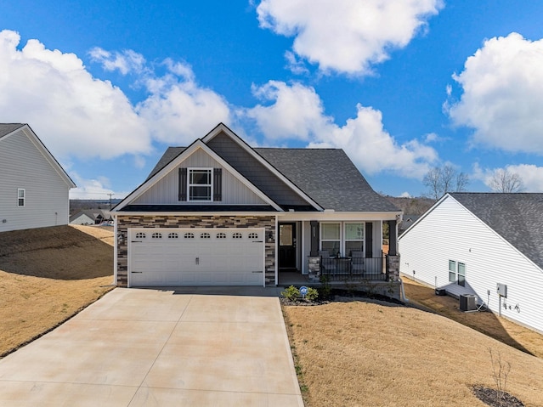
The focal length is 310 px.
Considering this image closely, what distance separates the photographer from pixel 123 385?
5.69 m

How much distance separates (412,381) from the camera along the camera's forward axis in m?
5.95

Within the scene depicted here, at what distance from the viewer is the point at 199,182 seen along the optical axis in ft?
40.5

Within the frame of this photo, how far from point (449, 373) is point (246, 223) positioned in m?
7.86

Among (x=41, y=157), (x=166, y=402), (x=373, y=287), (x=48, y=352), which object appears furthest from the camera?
(x=41, y=157)

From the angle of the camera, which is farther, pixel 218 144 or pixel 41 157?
pixel 41 157

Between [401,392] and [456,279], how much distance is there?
14.1 metres

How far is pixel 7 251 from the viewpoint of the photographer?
51.7 feet

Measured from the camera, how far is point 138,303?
10081mm

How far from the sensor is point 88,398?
207 inches

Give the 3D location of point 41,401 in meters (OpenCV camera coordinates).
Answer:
(-3.83, 3.29, 5.17)

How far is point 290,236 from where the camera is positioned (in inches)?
581

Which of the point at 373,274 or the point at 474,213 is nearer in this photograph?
the point at 373,274

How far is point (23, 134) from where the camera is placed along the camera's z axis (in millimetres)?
19700

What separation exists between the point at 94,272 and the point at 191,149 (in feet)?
28.3

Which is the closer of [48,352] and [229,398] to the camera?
[229,398]

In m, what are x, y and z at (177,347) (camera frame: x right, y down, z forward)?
(-2.17, 3.32, 7.16)

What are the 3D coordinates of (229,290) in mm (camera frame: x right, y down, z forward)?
(-1559, 3250, 11670)

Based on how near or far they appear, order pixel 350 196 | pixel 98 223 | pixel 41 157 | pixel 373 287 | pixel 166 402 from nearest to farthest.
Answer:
pixel 166 402 < pixel 373 287 < pixel 350 196 < pixel 41 157 < pixel 98 223

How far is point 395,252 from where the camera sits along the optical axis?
13.1 meters

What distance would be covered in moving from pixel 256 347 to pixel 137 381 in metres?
2.62

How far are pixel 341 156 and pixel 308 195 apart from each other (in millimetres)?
4290

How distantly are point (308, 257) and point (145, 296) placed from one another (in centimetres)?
648
